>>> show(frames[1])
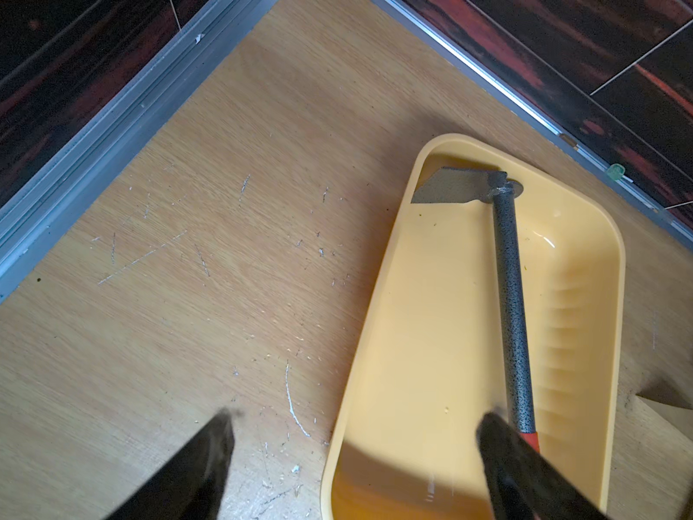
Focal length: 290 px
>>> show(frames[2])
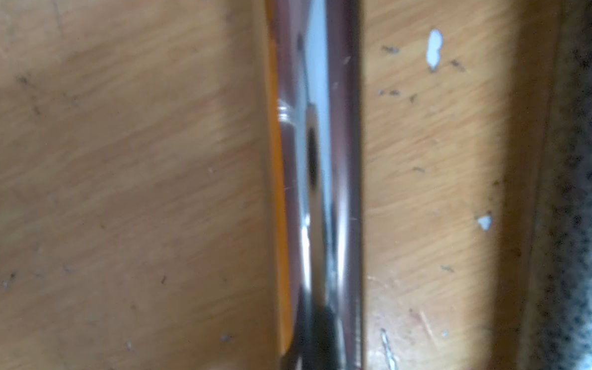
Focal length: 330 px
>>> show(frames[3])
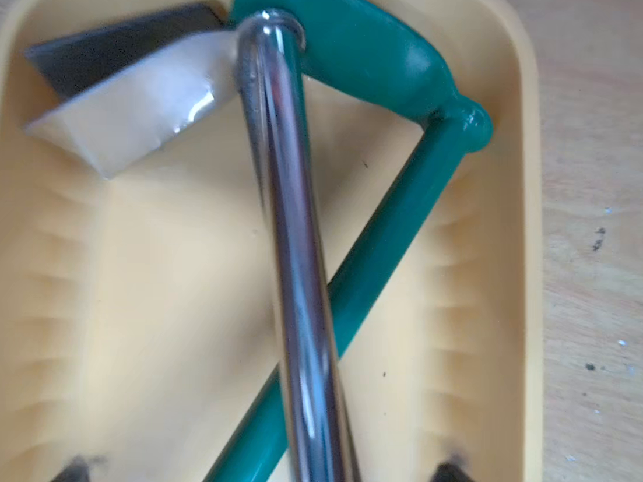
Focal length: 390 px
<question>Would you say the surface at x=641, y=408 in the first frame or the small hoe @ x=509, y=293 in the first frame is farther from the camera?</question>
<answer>the surface at x=641, y=408 in the first frame</answer>
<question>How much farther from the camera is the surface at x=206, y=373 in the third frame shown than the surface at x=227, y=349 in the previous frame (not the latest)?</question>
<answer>13.5 cm</answer>
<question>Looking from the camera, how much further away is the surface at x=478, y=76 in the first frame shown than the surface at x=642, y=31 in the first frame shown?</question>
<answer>approx. 11.0 cm</answer>
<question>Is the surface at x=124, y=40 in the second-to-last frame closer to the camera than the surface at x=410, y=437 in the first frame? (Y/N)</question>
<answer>Y</answer>
